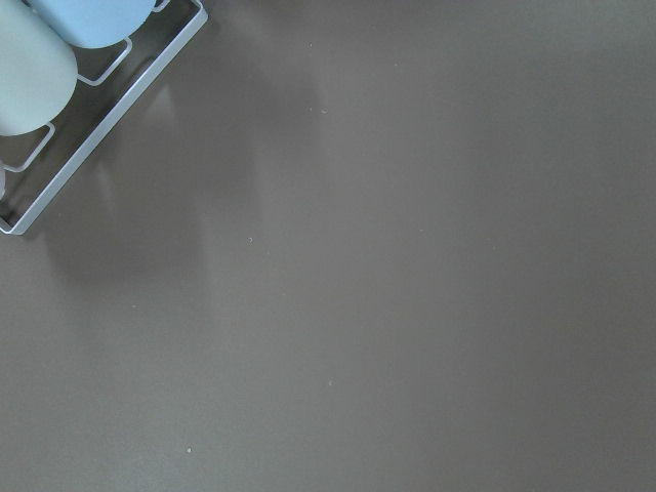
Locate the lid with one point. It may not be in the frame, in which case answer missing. missing
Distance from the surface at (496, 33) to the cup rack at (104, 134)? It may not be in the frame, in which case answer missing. 30.6 cm
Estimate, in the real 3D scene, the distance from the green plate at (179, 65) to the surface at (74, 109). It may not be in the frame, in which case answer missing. missing
